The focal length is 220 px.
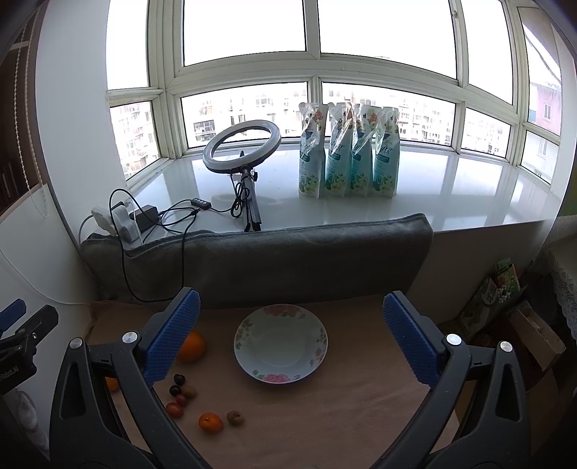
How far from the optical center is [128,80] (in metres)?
0.583

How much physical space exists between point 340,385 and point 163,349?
0.373m

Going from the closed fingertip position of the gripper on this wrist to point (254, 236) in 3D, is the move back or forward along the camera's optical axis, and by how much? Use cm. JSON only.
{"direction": "forward", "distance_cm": 26.3}

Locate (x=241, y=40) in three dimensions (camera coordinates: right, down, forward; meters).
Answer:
(-0.222, -0.859, 0.731)

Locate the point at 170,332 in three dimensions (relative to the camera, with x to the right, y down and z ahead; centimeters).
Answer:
(-5.1, 4.5, 7.8)

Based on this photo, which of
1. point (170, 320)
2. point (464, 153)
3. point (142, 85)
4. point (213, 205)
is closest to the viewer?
point (170, 320)

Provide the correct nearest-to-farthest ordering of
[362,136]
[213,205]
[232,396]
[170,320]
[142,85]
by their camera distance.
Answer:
[170,320] < [232,396] < [362,136] < [213,205] < [142,85]

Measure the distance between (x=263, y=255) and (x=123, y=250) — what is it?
29.5cm

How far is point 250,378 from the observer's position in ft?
1.125

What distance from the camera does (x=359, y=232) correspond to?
1.284 ft

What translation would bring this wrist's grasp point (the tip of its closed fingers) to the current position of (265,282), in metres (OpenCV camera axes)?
(-0.047, 0.070, 0.290)

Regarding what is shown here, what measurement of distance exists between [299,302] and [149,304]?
0.383 metres

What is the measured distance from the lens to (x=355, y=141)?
1.535ft

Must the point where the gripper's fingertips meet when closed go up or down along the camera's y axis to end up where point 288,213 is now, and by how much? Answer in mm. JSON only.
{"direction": "up", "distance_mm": 68}

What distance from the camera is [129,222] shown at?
0.399m

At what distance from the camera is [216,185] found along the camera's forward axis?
2.063ft

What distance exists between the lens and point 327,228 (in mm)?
404

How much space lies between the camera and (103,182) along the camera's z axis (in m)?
0.488

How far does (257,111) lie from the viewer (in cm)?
97.3

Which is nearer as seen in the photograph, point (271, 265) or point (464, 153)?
point (271, 265)

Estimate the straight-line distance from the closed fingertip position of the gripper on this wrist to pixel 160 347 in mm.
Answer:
81

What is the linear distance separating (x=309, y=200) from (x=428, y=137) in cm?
102.9

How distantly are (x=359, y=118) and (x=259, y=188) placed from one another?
315mm

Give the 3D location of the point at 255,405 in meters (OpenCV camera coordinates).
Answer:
(-0.061, 0.313, 0.294)

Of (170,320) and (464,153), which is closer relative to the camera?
(170,320)

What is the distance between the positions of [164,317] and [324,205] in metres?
0.447
